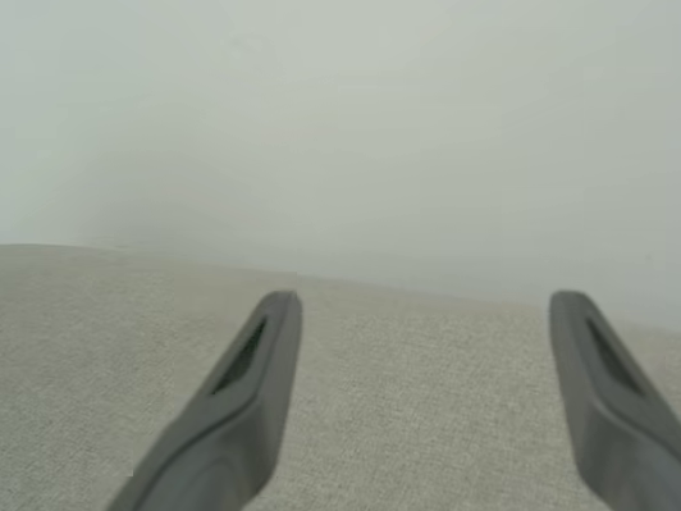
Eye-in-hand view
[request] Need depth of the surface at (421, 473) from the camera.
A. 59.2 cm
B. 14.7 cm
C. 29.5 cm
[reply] C
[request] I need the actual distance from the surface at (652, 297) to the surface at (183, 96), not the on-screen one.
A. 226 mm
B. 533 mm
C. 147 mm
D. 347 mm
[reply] B
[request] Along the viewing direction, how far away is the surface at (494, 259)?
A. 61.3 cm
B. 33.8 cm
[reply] A
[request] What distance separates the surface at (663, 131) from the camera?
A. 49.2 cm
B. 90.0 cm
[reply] A
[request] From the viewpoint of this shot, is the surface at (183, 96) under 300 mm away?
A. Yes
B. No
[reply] B
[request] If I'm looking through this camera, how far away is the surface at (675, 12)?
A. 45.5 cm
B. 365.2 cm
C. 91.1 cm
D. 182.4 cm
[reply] A
